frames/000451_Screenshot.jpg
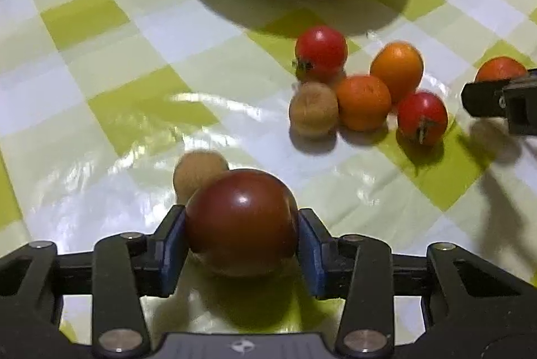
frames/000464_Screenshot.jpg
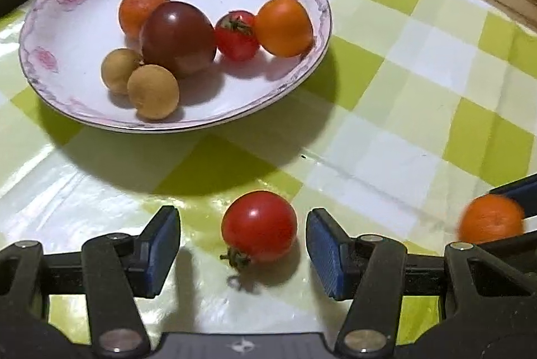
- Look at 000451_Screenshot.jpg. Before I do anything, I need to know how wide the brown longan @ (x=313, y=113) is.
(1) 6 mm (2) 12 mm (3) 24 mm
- (3) 24 mm
